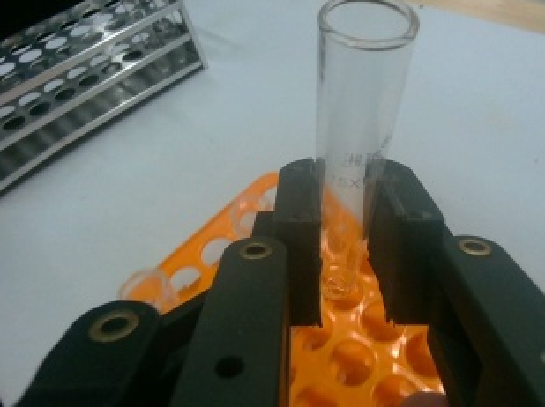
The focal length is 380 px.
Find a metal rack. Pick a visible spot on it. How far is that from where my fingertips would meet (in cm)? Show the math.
Where the fingertips would meet: pixel (345, 224), depth ~ 11.2 cm
Metal rack: pixel (113, 67), depth ~ 34.7 cm
Forward = object depth - fingertip depth = 34.7 - 11.2 = 23.5 cm
Right of the fingertips ~ -19.2 cm
Down from the fingertips ~ -12.6 cm
Straight-line distance = sqrt(forward**2 + right**2 + down**2) = sqrt(23.5**2 + (-19.2)**2 + (-12.6)**2) = 32.9 cm
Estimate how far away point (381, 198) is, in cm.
8.9
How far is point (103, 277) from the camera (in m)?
0.259
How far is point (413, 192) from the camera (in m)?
0.088
